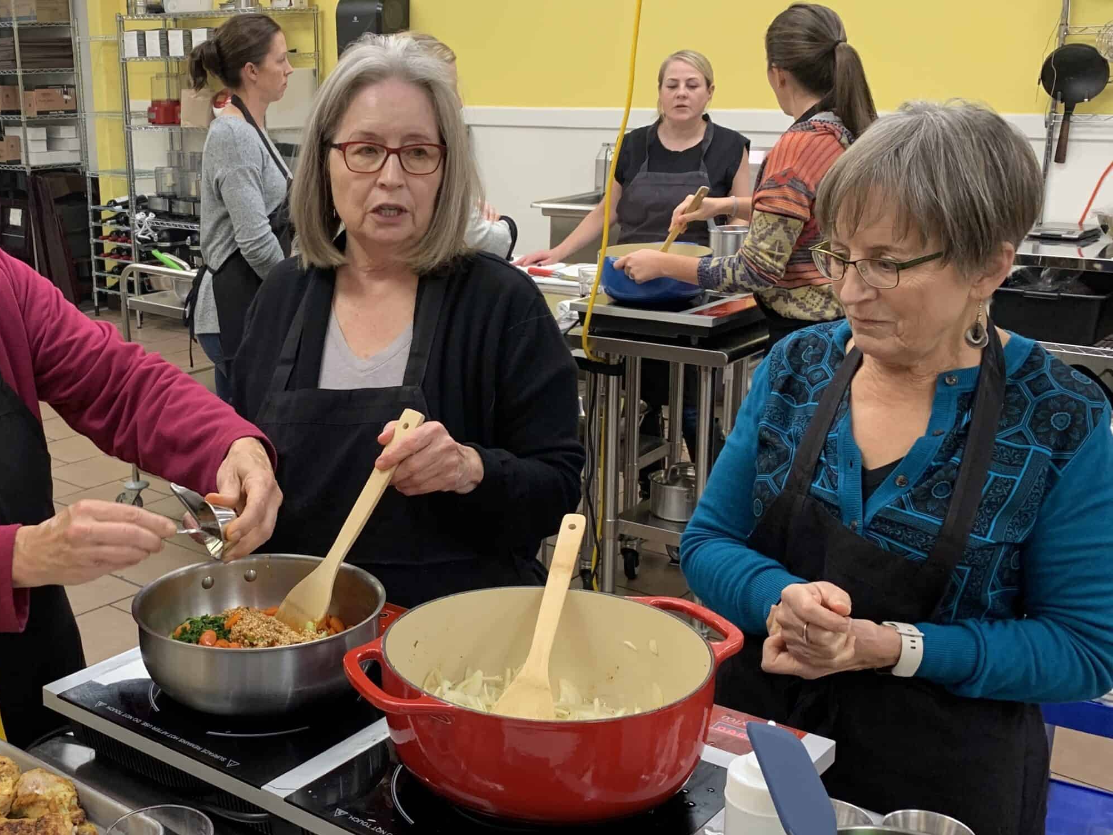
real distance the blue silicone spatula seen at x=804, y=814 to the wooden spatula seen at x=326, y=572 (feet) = 2.0
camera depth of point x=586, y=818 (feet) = 4.7
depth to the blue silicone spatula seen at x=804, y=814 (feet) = 4.1
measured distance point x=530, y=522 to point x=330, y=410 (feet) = 0.9
